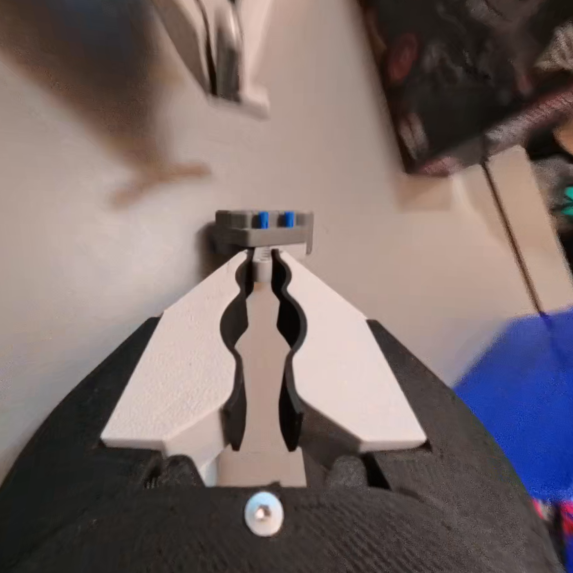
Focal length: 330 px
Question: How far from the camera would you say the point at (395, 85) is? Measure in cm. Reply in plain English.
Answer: The camera's distance to the point at (395, 85) comes out to 31.2 cm.

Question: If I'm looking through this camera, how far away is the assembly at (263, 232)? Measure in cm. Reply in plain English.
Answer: The assembly at (263, 232) is at a depth of 15.5 cm.

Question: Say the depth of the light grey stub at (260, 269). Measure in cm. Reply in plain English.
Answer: In this image, the depth of the light grey stub at (260, 269) is roughly 13.6 cm.

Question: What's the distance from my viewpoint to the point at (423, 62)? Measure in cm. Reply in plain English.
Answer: Looking through the camera, the point at (423, 62) is about 29.0 cm away.

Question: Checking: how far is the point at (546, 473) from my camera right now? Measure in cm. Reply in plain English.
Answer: From where the picture was taken, the point at (546, 473) is about 16.8 cm away.

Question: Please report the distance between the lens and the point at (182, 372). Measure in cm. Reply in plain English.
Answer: The depth of the point at (182, 372) is 7.6 cm.

